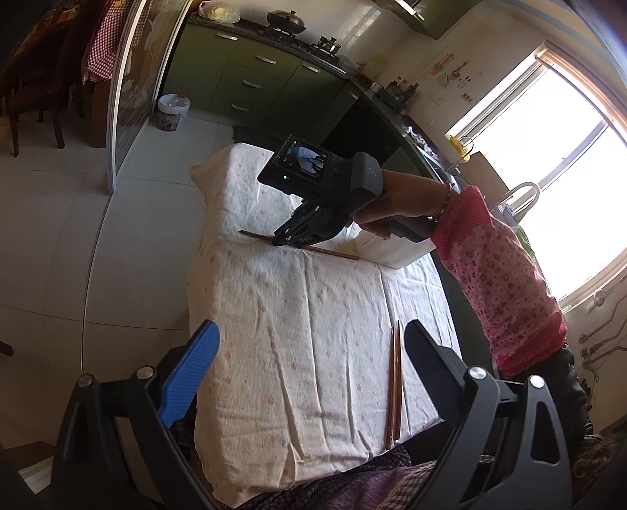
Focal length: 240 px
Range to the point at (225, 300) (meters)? 0.284 m
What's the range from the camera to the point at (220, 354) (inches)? 9.6 in
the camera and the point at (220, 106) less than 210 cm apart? Yes
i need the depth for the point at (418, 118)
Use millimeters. 1571 mm
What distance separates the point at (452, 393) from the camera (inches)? 2.6 in
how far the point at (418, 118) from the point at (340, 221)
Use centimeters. 189.2 cm
